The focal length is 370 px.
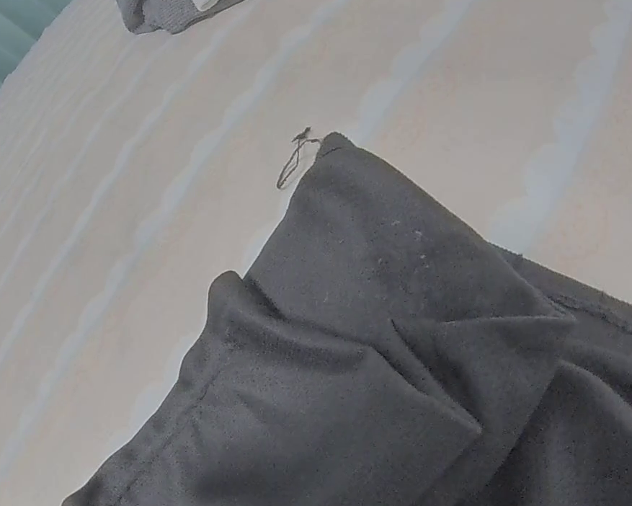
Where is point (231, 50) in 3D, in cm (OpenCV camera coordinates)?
(-5.1, -14.0, 24.5)

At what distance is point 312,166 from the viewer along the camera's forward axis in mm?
149

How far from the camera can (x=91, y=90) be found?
13.37 inches

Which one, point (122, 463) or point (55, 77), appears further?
point (55, 77)

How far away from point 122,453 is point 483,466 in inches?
5.36

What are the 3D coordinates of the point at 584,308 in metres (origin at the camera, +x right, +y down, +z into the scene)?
(0.080, 0.012, 0.102)

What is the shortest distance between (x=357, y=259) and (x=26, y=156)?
43.4 centimetres

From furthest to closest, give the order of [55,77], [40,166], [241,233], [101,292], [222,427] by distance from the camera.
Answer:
[55,77] > [40,166] > [101,292] > [241,233] > [222,427]

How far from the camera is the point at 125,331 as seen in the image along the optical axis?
165mm

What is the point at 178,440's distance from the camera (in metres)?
0.118

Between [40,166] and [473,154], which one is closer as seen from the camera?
[473,154]

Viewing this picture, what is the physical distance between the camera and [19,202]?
30.8cm

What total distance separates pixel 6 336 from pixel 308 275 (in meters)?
0.250

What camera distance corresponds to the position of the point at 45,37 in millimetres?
742

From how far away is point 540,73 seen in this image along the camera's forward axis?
0.148 m

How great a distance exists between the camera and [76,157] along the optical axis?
281mm

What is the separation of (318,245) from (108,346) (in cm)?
12.0

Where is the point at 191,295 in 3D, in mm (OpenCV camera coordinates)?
(-55, 17, 158)

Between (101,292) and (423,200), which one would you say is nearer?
(423,200)

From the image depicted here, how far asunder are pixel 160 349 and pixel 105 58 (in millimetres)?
382

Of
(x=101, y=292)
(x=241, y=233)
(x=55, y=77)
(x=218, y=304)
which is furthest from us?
(x=55, y=77)

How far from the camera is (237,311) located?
0.129 m

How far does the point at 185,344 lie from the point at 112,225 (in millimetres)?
109
